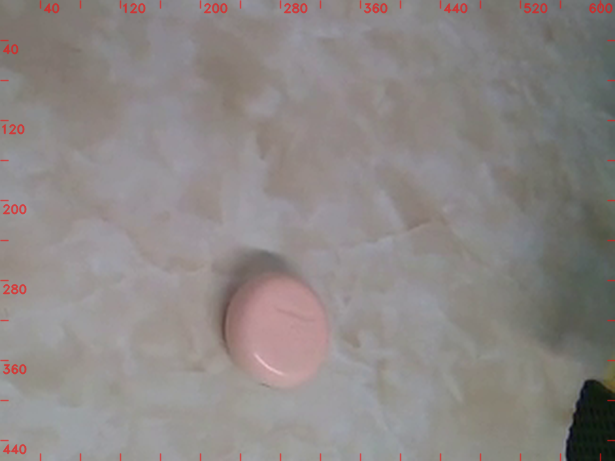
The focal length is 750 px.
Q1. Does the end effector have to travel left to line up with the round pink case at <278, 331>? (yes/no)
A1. no

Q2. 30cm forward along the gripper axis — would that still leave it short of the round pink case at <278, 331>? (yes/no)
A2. no

